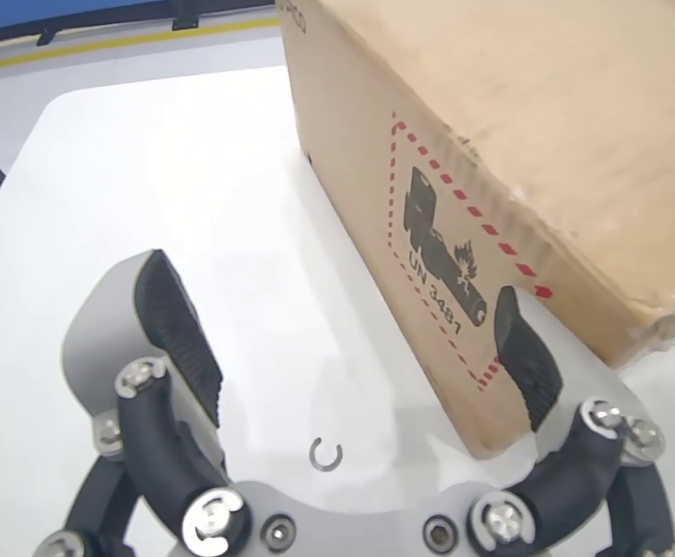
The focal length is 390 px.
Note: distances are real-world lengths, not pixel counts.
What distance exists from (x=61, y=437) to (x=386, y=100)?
261 mm

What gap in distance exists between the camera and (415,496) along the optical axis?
0.664 ft

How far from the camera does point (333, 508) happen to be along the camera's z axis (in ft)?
0.663

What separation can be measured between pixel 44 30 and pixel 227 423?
2625mm

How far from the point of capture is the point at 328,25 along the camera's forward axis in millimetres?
165

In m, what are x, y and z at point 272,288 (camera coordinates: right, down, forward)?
(-0.047, 0.007, 0.284)

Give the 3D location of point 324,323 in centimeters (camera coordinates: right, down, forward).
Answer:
(-0.8, 3.1, 26.5)

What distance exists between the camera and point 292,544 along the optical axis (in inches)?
2.32

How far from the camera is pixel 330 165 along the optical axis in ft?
0.899

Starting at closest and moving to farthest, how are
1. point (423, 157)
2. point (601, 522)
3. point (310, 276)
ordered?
point (423, 157) → point (601, 522) → point (310, 276)

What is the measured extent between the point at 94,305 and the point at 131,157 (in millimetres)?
349

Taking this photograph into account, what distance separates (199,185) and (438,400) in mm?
273

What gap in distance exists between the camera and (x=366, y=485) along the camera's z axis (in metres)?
0.207

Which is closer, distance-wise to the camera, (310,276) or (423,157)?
(423,157)

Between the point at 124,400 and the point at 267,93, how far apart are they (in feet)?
1.373

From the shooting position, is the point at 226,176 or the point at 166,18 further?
the point at 166,18

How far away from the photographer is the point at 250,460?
0.218m

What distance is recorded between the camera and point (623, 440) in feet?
0.237

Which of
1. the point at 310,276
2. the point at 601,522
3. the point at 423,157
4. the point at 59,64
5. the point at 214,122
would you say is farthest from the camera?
the point at 59,64

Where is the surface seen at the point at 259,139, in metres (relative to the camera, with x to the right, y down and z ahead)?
(-0.077, -0.140, 0.383)

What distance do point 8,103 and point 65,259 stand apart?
194.7 centimetres

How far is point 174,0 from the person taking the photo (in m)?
1.944

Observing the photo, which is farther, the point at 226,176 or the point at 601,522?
the point at 226,176
